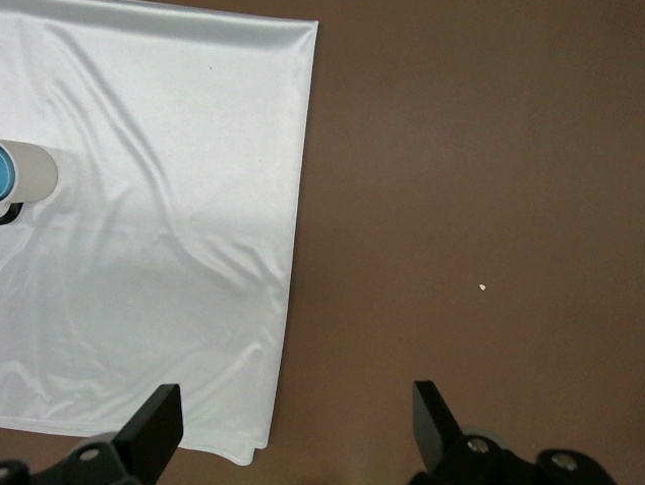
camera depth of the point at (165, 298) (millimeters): 630
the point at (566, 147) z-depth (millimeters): 574
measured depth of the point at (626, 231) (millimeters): 591
